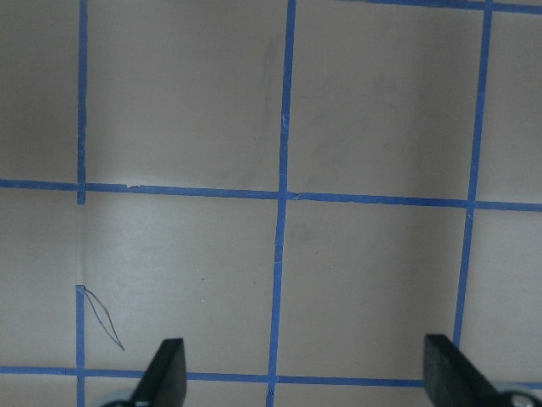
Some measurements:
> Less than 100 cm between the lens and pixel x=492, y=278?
yes
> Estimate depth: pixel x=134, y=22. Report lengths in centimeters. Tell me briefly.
Roughly 46.3 cm from the viewpoint.
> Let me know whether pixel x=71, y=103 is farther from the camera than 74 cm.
no
